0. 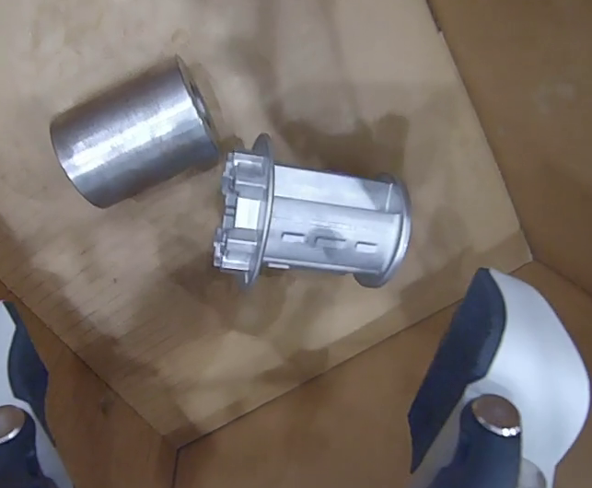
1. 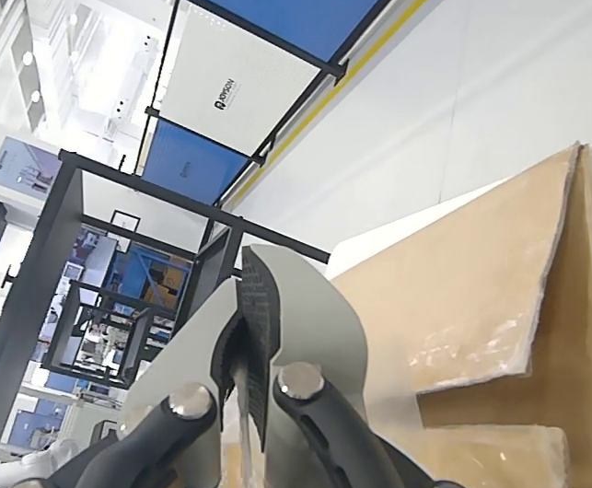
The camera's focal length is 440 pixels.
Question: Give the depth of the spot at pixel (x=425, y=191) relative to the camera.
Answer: 1533 millimetres

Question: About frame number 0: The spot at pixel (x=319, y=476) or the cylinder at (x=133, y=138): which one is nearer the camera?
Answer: the cylinder at (x=133, y=138)

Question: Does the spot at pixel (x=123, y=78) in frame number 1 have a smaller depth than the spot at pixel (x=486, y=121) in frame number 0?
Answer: no

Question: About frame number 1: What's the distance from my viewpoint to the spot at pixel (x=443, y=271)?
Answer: 241 millimetres

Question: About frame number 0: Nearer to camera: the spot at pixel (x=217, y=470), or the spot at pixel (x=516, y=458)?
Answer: the spot at pixel (x=516, y=458)

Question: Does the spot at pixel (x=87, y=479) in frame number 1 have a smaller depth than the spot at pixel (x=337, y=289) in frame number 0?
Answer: yes

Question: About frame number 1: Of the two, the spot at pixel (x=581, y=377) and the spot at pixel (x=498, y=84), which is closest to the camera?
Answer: the spot at pixel (x=581, y=377)

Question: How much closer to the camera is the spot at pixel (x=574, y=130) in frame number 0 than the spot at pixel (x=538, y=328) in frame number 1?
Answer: 45 millimetres

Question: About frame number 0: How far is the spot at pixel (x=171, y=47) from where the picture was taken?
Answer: 170 millimetres

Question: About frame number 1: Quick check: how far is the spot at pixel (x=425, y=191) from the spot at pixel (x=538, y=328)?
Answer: 1410 millimetres

